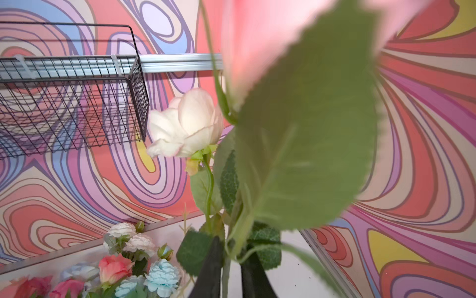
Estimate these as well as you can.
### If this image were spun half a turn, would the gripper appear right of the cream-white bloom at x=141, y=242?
no

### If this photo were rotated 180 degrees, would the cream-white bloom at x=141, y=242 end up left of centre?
no

